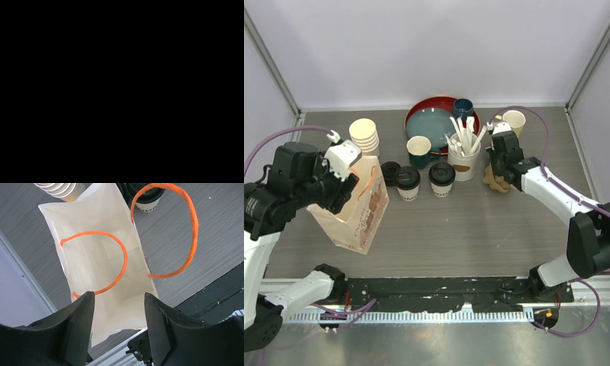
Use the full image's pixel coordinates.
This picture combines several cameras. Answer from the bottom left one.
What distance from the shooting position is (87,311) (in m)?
0.115

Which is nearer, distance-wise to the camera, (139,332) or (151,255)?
(151,255)

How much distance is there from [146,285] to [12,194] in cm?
55.7

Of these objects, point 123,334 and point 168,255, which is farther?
point 123,334

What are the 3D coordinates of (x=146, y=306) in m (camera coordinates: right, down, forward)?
(0.022, 0.028, 0.136)

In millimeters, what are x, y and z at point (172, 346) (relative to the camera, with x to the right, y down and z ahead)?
(23, 33, 69)

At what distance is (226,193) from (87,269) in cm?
41.4

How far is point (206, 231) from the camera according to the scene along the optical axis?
408 mm

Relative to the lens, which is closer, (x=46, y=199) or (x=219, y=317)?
(x=219, y=317)

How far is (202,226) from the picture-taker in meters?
0.409

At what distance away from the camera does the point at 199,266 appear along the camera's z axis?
41.9 centimetres

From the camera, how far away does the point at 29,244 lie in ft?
1.710

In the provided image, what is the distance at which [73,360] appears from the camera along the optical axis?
8.3 cm

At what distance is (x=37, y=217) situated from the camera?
506 millimetres

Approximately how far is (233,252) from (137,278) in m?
0.270

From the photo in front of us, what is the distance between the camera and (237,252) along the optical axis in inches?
15.67

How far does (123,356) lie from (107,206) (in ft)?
1.473

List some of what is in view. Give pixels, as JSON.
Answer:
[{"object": "open paper bag", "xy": [95, 259]}]
